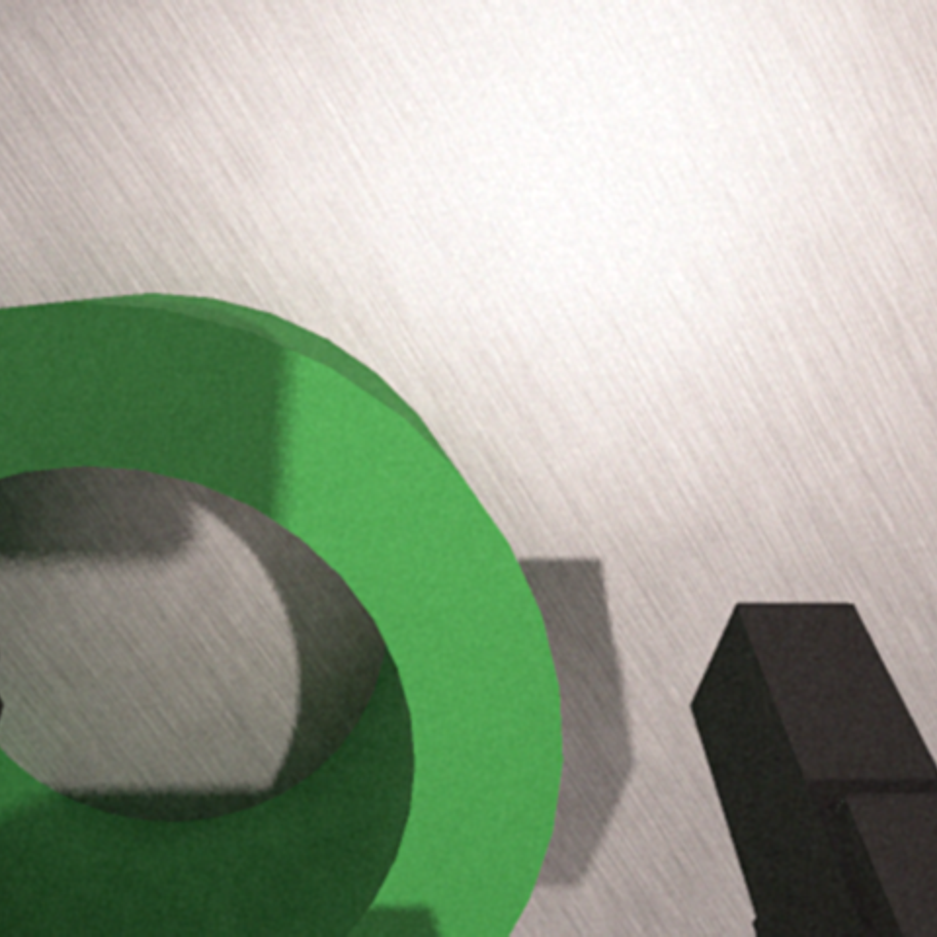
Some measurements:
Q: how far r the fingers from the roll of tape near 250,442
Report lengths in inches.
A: The gap between the jaw tips and the roll of tape near 250,442 is about 1.2 inches.
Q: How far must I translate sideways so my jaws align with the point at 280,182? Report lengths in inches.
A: Taken left-right from the claw, the point at 280,182 is located 0.4 inches left.
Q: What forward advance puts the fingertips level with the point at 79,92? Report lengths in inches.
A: In the pointing direction, the distance still to close between the jaws and the point at 79,92 is 2.9 inches.
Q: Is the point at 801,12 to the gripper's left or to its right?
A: For alignment with the point at 801,12, the direction of travel is right.
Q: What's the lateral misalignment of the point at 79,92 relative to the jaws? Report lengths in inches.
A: The arm's lateral step to align the jaws with the point at 79,92 is 1.6 inches left.
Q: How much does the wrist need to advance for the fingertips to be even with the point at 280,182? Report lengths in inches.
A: In the gripper's forward direction, the gap from the tips to the point at 280,182 measures 2.7 inches.
